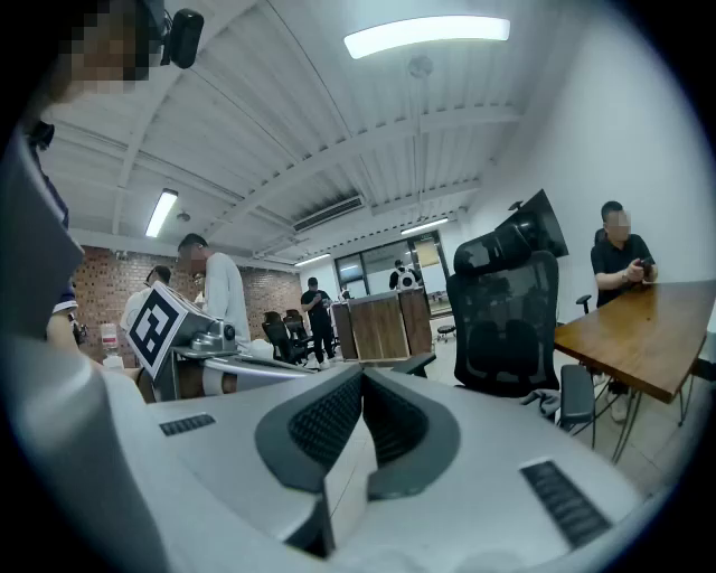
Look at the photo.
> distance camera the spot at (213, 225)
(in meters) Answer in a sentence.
The z-distance from the camera to the spot at (213, 225) is 2.411 meters.
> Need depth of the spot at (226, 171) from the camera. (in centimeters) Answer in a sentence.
The spot at (226, 171) lies at roughly 149.0 centimeters from the camera.
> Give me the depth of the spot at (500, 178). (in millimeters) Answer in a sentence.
Measured from the camera, the spot at (500, 178) is 1963 millimeters away.
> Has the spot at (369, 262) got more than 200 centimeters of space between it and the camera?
Yes.
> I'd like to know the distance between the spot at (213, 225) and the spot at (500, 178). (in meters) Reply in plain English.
Straight-line distance, the spot at (213, 225) to the spot at (500, 178): 5.013 meters.
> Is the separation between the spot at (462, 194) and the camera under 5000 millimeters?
Yes.
